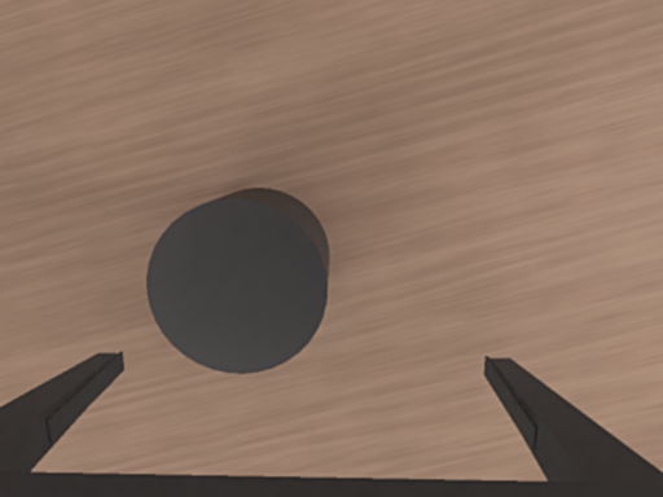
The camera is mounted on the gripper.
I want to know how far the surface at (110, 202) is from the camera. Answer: 17.9 cm
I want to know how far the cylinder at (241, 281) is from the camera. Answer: 13.8 cm
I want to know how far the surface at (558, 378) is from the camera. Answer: 19.1 cm
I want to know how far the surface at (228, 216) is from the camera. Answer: 13.4 cm
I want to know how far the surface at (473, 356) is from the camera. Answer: 19.0 cm
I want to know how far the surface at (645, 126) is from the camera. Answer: 17.2 cm
